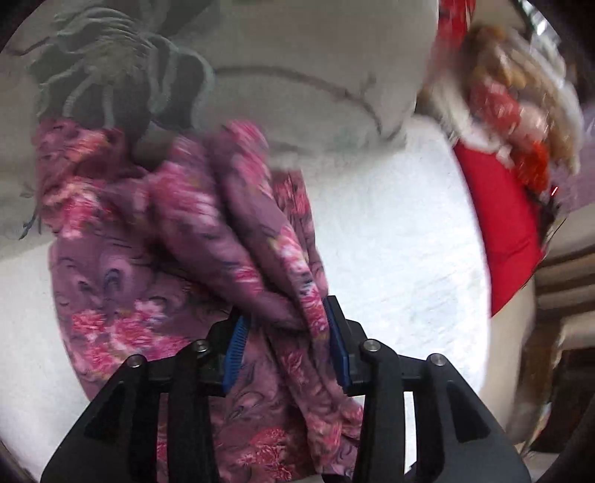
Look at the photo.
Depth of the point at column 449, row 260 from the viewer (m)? roughly 0.239 m
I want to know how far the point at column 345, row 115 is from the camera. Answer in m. roughly 0.191 m
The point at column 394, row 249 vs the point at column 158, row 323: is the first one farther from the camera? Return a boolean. true
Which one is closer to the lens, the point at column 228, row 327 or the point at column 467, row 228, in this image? the point at column 228, row 327
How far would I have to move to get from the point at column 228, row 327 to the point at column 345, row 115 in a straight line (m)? roughly 0.204 m
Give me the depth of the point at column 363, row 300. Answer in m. roughly 0.207 m
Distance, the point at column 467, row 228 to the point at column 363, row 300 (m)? roughly 0.210 m
